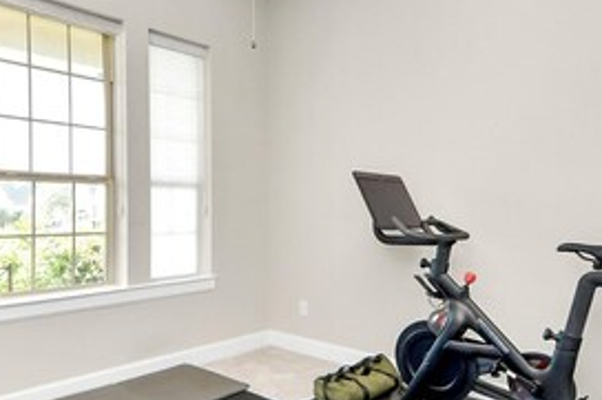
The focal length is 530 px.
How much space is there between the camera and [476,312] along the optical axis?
10.1 feet

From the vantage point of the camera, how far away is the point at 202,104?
436 cm

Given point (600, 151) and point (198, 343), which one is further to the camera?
point (198, 343)

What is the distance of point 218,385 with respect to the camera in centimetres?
359

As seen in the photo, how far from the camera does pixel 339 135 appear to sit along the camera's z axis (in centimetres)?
444

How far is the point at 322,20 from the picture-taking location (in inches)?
179

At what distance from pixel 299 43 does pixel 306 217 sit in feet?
4.96

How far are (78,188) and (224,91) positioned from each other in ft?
5.07

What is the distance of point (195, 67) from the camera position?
433 centimetres

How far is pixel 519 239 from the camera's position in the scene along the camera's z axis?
3598mm

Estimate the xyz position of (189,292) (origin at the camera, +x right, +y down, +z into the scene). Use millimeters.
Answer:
(-921, 735, 4126)

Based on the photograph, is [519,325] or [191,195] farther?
[191,195]

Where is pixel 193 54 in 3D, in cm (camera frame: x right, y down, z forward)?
(-91, -119, 426)

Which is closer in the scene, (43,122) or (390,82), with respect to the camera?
(43,122)

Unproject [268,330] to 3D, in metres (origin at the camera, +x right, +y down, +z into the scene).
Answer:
(-0.34, 1.19, 4.85)

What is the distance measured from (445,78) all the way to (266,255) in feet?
6.95

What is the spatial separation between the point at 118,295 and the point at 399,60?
8.71 feet

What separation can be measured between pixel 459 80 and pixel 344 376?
83.6 inches

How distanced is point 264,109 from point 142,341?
233 cm

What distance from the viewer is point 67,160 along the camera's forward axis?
11.3ft

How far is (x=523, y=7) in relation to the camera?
141 inches
